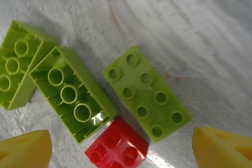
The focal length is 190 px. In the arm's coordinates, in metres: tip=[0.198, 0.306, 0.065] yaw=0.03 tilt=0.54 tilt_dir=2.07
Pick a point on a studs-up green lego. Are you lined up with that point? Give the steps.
Studs-up green lego: pixel (148, 91)
Spot straight below the gripper: (136, 118)
Error right in the image ≈ 0.009 m
Error up in the image ≈ 0.019 m
Image right, in the arm's axes = (cos(yaw), sin(yaw)) = (cos(0.03), sin(0.03)) = (1.000, 0.030)
Image up, in the arm's axes = (-sin(yaw), cos(yaw)) = (-0.030, 1.000)
Move = error right × image right + error up × image up = 0.009 × (1.000, 0.030) + 0.019 × (-0.030, 1.000) = (0.008, 0.019) m
New position = tip + move = (0.198, 0.306) + (0.008, 0.019) = (0.206, 0.325) m
Distance to move = √(0.008² + 0.019²) = 0.021 m
Lined up (within 0.02 m)? 0.021 ≥ 0.02, so no
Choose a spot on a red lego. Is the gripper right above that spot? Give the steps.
Red lego: pixel (116, 148)
Spot straight below the gripper: (136, 118)
Error right in the image ≈ -0.013 m
Error up in the image ≈ -0.019 m
Image right, in the arm's axes = (cos(yaw), sin(yaw)) = (cos(0.03), sin(0.03)) = (1.000, 0.030)
Image up, in the arm's axes = (-sin(yaw), cos(yaw)) = (-0.030, 1.000)
Move = error right × image right + error up × image up = -0.013 × (1.000, 0.030) + (-0.019) × (-0.030, 1.000) = (-0.012, -0.019) m
New position = tip + move = (0.198, 0.306) + (-0.012, -0.019) = (0.186, 0.287) m
Distance to move = √((-0.012)² + (-0.019)²) = 0.022 m
Lined up (within 0.02 m)? 0.022 ≥ 0.02, so no
